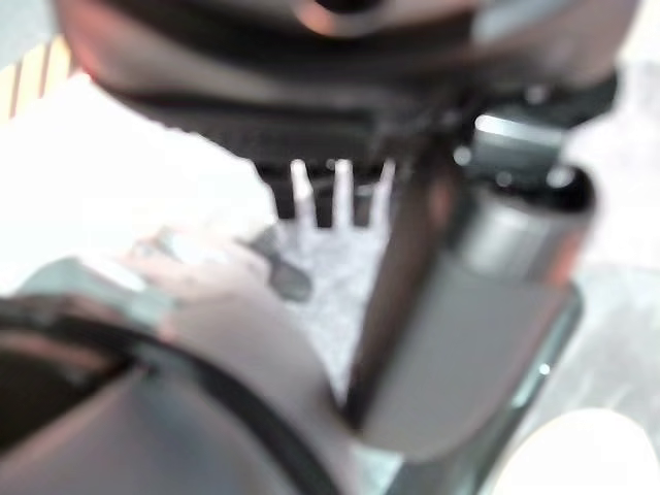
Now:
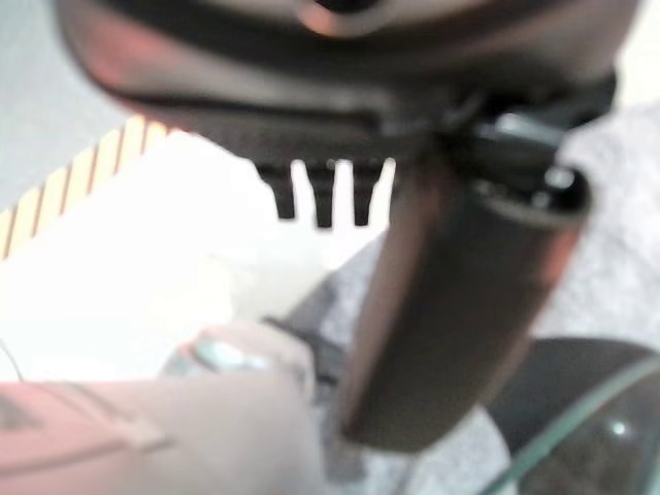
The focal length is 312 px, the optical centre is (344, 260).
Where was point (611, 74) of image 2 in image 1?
on the gripper
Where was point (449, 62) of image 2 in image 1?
on the gripper
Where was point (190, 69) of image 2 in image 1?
on the gripper
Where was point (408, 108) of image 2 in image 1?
on the gripper
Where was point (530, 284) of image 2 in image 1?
on the gripper
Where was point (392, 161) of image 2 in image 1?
on the gripper
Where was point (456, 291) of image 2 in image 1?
on the gripper
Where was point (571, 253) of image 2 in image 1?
on the gripper
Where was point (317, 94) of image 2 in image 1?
on the gripper
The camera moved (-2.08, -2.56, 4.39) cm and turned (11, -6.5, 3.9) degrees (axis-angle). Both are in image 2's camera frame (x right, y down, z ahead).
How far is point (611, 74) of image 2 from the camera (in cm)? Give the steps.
In image 1: it moves with the camera, so can't triangulate
Depth ~ 4.6 cm
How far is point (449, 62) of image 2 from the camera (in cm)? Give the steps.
In image 1: it moves with the camera, so can't triangulate
Depth ~ 4.0 cm
